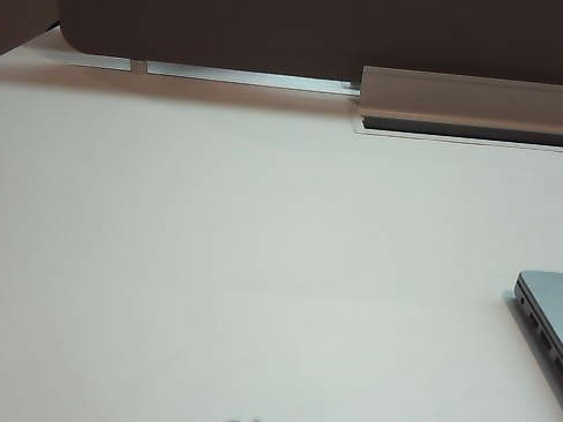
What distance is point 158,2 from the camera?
76.2 cm

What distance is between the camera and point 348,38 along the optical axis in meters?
0.758

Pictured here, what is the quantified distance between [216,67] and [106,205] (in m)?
0.406

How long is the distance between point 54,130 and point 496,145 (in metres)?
0.532

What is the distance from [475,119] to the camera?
29.84 inches

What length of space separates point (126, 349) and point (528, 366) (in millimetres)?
248

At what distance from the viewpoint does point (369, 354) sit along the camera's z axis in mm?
320

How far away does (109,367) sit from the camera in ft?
0.975

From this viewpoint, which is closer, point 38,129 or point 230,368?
point 230,368

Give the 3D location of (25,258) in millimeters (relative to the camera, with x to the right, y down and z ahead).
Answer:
(-183, 35, 381)

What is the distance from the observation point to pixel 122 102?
2.301 ft

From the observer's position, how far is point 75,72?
0.803 metres

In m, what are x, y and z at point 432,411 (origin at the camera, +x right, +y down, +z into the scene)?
(0.084, 0.111, 0.286)

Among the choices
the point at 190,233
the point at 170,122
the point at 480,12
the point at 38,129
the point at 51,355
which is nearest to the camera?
the point at 51,355

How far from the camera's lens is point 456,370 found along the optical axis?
0.314 metres

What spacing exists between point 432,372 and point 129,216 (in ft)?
0.894

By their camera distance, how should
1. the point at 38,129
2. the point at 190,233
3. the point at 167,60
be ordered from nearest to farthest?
the point at 190,233
the point at 38,129
the point at 167,60

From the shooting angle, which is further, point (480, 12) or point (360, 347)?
point (480, 12)

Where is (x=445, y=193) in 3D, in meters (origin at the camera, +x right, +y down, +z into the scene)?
(0.169, -0.018, 0.534)

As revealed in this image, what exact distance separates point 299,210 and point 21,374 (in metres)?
0.262

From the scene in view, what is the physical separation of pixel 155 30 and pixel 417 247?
543 millimetres

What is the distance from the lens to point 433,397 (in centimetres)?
29.4

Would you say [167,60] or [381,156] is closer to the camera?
[381,156]
